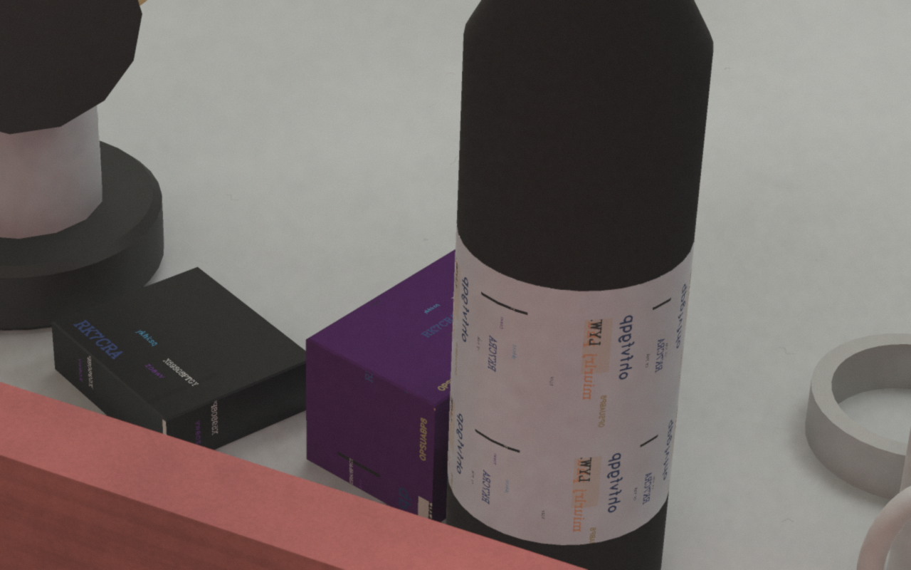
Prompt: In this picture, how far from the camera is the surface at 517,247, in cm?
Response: about 82.2 cm

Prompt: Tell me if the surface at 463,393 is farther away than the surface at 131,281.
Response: no

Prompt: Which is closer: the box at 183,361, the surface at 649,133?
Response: the surface at 649,133

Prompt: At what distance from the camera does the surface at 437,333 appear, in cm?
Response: about 96.3 cm

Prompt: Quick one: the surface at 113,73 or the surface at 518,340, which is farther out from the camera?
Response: the surface at 113,73

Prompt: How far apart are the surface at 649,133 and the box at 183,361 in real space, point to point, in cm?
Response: about 29.1 cm

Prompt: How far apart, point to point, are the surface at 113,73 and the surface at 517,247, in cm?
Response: about 27.5 cm

